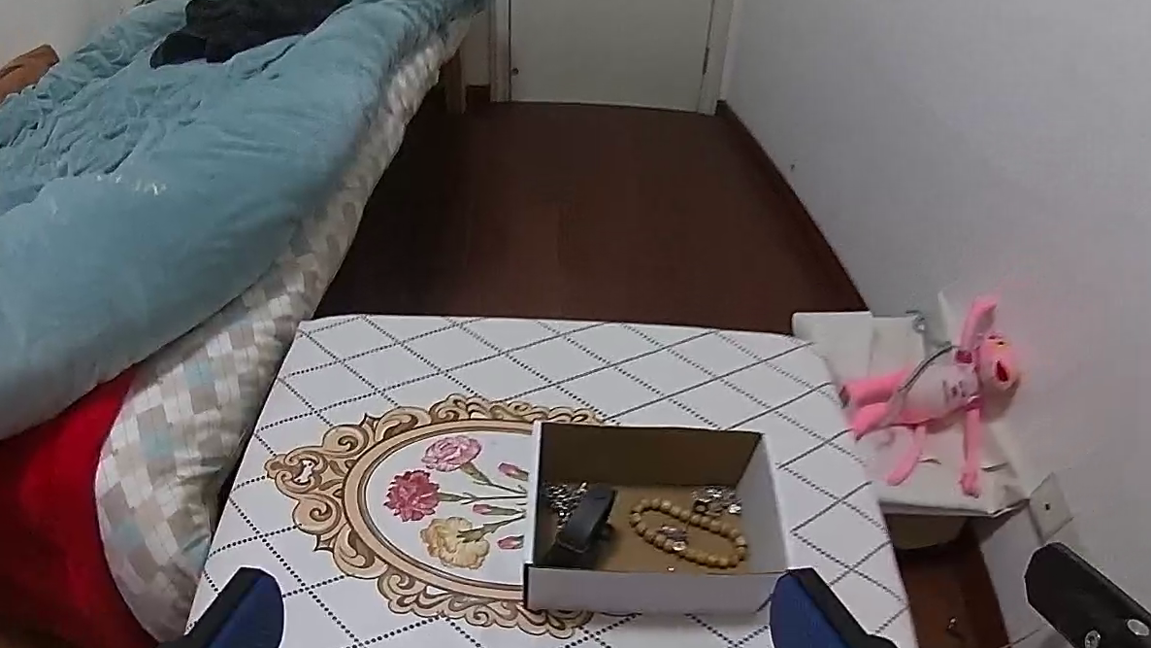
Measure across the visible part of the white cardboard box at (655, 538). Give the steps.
Real size ~ 13.8 cm
Edge pixels: (653, 613), (660, 427)
Size in pixels = sqrt((660 - 653)**2 + (613 - 427)**2) = 186 px
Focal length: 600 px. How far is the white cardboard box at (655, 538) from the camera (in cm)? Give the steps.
Depth = focal length * real size / size in pixels = 600 * 13.8 / 186 = 44.5 cm
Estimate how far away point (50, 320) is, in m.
0.403
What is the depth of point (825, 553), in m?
0.436
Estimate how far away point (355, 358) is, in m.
0.581
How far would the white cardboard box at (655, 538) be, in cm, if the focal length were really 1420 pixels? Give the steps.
Depth = focal length * real size / size in pixels = 1420 * 13.8 / 186 = 105.4 cm
